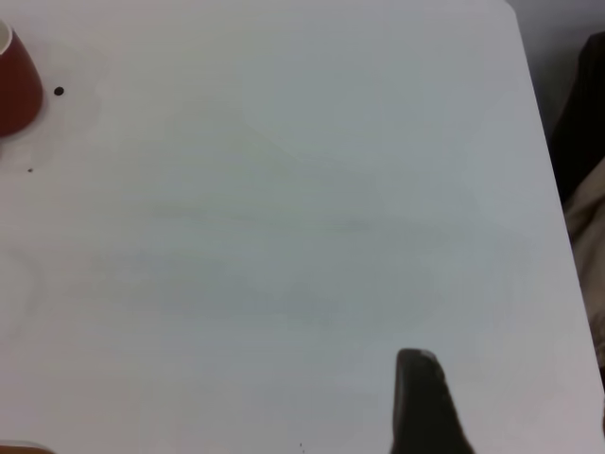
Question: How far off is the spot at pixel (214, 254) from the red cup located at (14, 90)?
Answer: 0.233 m

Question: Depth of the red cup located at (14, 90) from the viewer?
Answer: 0.522 m

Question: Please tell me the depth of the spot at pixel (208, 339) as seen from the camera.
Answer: 0.475 m

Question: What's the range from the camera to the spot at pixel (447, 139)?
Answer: 0.596 m

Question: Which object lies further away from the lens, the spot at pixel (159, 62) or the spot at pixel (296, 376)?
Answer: the spot at pixel (159, 62)

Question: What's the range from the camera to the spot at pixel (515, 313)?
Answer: 0.507 m

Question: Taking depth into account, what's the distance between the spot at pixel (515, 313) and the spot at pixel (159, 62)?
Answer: 0.436 m

